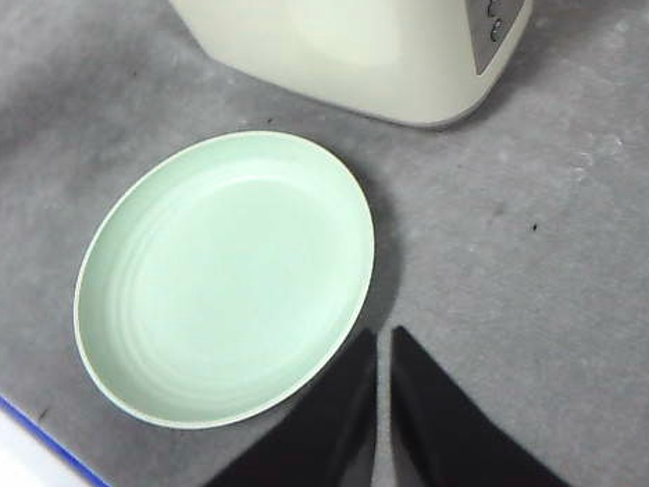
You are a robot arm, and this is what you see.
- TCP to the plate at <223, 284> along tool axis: 10.2 inches
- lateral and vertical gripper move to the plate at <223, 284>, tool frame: 4.1 inches left / 5.2 inches down
